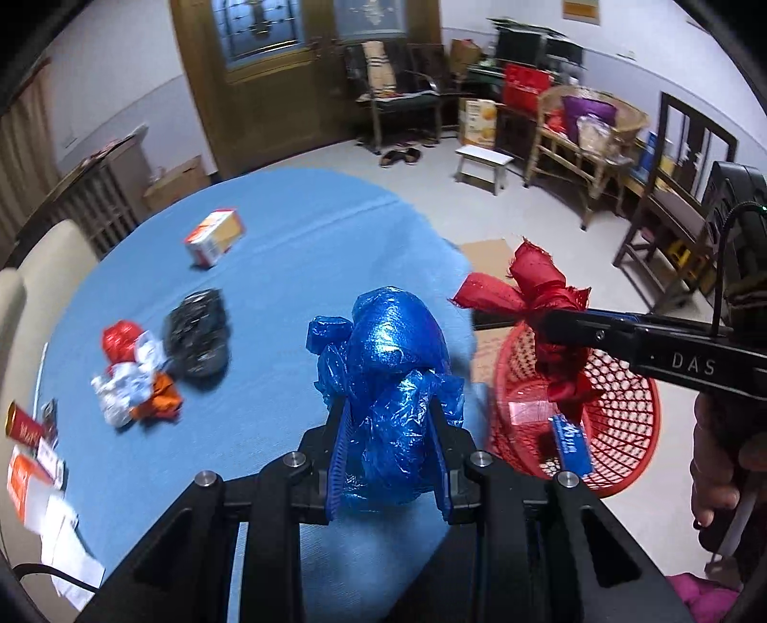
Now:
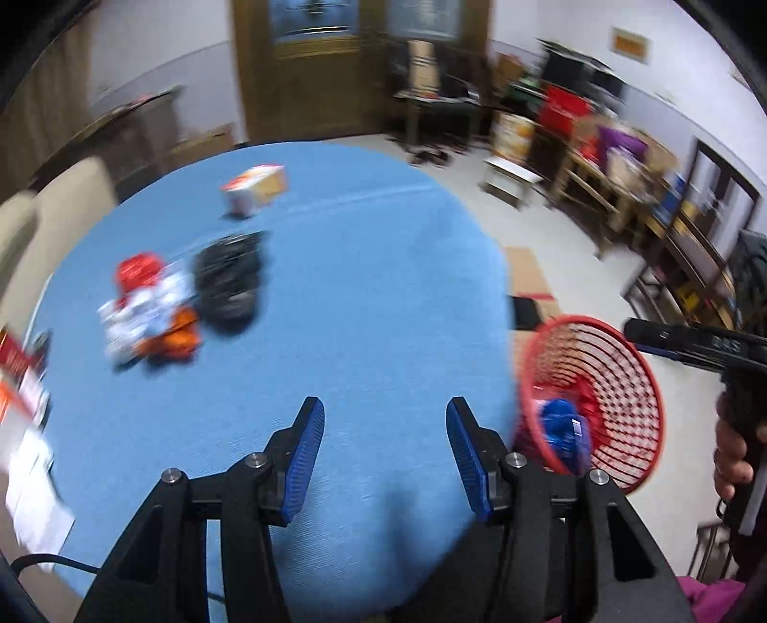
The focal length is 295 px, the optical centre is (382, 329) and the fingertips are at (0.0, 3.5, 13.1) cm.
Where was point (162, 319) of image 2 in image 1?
[145, 386]
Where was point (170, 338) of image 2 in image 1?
[156, 400]
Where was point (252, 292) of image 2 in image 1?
[216, 349]
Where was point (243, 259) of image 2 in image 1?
[204, 321]
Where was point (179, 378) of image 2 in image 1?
[169, 435]
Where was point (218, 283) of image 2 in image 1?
[187, 346]
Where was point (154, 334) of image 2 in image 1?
[141, 400]
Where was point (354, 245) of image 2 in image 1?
[313, 278]
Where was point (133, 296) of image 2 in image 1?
[115, 369]
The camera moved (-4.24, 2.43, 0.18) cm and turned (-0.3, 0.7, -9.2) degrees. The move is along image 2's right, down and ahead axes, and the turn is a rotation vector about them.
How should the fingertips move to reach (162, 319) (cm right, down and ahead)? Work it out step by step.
Match in image 1: (145, 386)
Lens distortion: too large to triangulate
Depth ≈ 20.2 cm
Right of the camera ≈ -18.9 cm
Down from the camera ≈ -0.8 cm
Offset = (right, down, depth) - fingertips = (-18.9, -0.8, 20.2) - (0.0, 3.5, 13.1) = (-18.9, -4.3, 7.1) cm
Between the fingers? no
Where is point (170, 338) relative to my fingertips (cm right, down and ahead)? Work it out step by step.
Match in image 1: (156, 400)
Lens distortion: too large to triangulate
Depth ≈ 21.4 cm
Right of the camera ≈ -19.0 cm
Down from the camera ≈ 0.8 cm
Offset = (right, down, depth) - fingertips = (-19.0, 0.8, 21.4) - (0.0, 3.5, 13.1) = (-19.0, -2.7, 8.3) cm
Between the fingers? no
